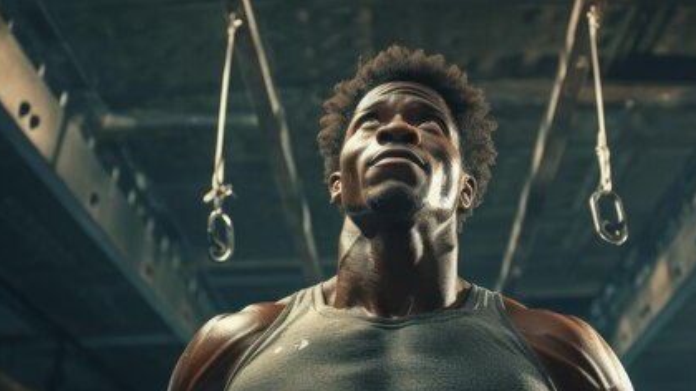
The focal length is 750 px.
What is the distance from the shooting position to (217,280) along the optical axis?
5.76m

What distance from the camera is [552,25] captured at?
3.45 metres

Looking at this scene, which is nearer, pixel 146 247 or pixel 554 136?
pixel 554 136

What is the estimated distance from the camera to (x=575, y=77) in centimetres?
295

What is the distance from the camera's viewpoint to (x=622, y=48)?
3606 mm

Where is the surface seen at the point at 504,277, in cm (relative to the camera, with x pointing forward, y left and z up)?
(447, -95, -49)

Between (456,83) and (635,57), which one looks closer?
(456,83)

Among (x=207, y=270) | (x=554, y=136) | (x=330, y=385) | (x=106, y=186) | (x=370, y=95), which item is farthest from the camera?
(x=207, y=270)

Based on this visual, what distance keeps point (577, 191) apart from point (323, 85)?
1894mm

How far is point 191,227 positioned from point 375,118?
3.23 m

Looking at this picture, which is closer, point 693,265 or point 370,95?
point 370,95

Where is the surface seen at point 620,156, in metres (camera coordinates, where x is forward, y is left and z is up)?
(4.33, -1.61, 0.23)

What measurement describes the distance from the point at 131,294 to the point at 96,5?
2.69 m

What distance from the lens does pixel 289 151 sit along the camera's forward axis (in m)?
3.46

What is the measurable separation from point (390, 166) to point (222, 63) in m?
2.12

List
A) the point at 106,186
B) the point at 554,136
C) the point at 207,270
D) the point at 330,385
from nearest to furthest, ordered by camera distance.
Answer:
the point at 330,385 → the point at 554,136 → the point at 106,186 → the point at 207,270

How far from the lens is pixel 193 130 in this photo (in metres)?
3.78

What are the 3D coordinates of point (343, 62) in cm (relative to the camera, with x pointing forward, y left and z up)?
(370, 2, 66)

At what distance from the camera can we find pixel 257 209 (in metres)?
4.98

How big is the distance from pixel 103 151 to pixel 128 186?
0.44 m

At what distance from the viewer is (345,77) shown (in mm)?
3810

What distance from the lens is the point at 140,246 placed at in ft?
14.9

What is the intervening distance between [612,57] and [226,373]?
105 inches
